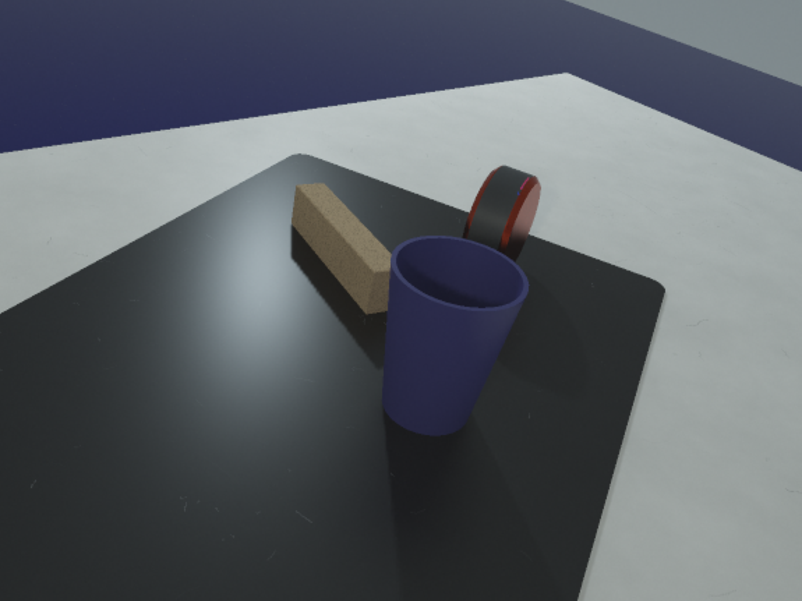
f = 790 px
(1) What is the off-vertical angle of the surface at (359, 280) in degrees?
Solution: 0°
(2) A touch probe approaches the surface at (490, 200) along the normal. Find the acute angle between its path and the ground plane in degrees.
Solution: 42°
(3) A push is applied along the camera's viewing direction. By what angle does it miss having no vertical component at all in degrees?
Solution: 32°
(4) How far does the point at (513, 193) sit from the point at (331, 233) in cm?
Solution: 13.9 cm
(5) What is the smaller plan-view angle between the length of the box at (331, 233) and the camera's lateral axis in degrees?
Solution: 60°
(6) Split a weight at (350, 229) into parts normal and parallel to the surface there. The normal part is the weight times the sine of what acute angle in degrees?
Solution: 90°
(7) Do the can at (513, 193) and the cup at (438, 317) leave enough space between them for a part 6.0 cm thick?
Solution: Yes
